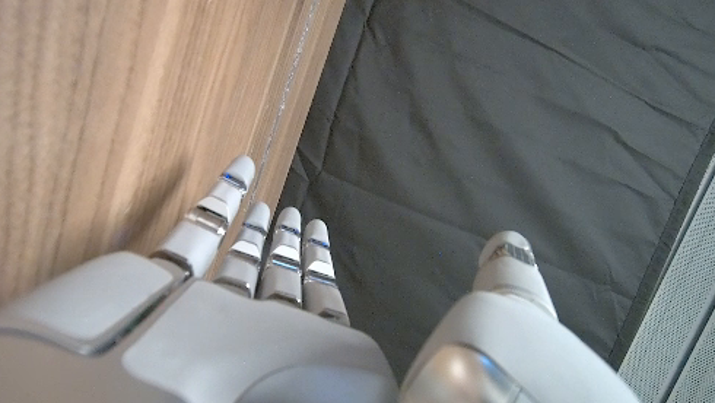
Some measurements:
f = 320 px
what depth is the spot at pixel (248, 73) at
The camera is 23.9cm from the spot at pixel (248, 73).
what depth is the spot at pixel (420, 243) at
The camera is 70.1cm from the spot at pixel (420, 243).
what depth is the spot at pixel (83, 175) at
The camera is 10.7cm from the spot at pixel (83, 175).
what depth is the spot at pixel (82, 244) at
The camera is 11.7cm from the spot at pixel (82, 244).
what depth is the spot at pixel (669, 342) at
The camera is 133.4cm from the spot at pixel (669, 342).
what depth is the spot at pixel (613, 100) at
The camera is 75.6cm from the spot at pixel (613, 100).
